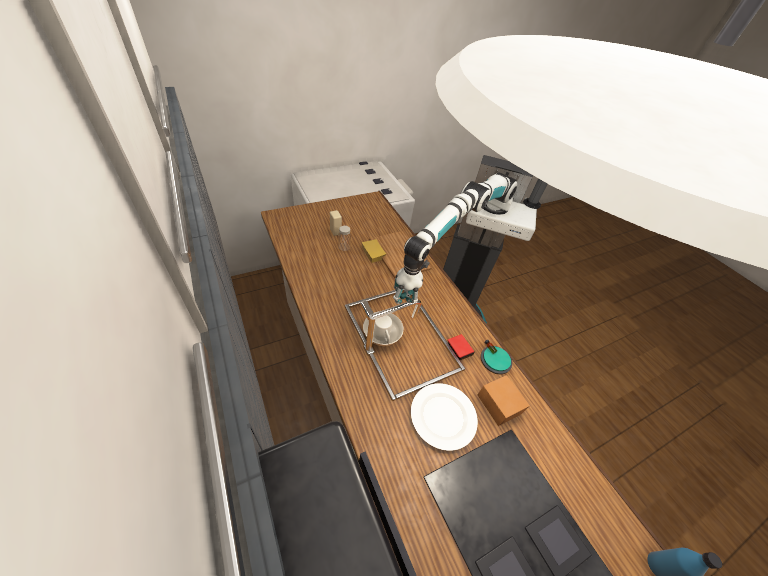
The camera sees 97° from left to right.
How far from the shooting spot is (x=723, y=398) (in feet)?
8.39

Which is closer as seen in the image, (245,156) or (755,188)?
(755,188)

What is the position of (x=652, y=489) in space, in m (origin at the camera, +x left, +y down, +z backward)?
(-1.629, 1.223, -2.069)

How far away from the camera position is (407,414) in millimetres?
1318

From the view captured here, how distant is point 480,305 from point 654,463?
152.2 centimetres

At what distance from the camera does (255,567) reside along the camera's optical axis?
448 mm

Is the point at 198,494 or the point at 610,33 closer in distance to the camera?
the point at 198,494

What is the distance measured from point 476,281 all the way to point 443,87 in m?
1.83

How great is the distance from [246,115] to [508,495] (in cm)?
232.9

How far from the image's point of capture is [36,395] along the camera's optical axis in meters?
0.17

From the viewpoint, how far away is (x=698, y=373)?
268.7 centimetres

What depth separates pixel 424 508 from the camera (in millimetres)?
1113

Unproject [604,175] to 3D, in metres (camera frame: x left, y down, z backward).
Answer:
(-0.215, -0.110, -0.333)

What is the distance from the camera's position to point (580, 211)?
4128 mm

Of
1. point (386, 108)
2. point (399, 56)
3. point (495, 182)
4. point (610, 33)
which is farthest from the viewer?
point (610, 33)

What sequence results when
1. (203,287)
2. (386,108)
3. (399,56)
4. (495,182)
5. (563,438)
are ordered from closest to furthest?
(203,287) → (563,438) → (495,182) → (399,56) → (386,108)

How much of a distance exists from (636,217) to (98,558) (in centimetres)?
45.8

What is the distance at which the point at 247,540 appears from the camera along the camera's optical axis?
465 millimetres

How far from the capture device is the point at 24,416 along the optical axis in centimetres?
15.3

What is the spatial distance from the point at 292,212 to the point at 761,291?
4623 millimetres

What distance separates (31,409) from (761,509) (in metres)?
3.35

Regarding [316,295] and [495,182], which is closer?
[495,182]

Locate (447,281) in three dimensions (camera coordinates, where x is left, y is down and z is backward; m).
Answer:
(-0.341, -0.035, -1.829)
